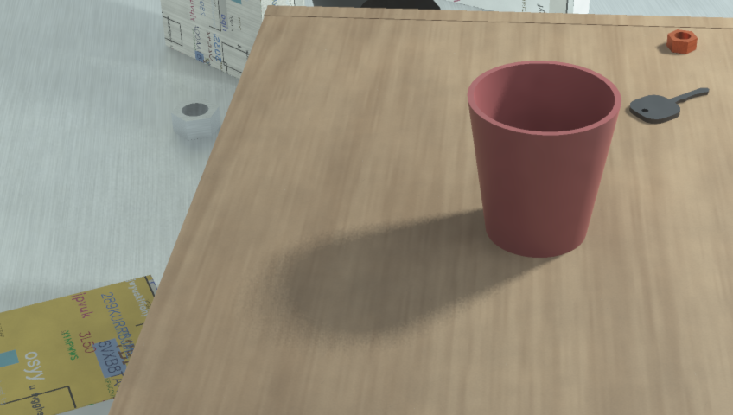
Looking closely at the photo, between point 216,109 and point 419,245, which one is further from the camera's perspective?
point 216,109

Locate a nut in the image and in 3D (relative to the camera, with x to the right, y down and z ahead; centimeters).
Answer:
(681,41), at (19.5, -10.2, 81.6)

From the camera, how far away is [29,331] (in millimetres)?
953

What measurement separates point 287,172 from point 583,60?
21.5cm

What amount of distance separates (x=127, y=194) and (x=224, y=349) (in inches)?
22.53

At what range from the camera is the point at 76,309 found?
97.2 cm

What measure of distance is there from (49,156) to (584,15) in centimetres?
54.8

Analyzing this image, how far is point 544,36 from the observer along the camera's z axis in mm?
845

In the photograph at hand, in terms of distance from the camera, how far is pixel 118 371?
2.999ft

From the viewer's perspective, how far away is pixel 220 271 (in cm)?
64.2

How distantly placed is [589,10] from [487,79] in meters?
0.81

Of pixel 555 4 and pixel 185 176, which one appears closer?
pixel 185 176

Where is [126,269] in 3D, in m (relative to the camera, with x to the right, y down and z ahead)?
(-0.191, 0.049, 1.051)

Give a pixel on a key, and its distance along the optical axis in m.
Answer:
[662, 106], 0.760 m

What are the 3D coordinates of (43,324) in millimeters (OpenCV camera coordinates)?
(-235, 85, 959)

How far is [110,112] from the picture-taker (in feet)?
4.14

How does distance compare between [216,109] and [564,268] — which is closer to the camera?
[564,268]

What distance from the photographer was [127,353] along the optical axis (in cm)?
93.0

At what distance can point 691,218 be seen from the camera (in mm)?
671
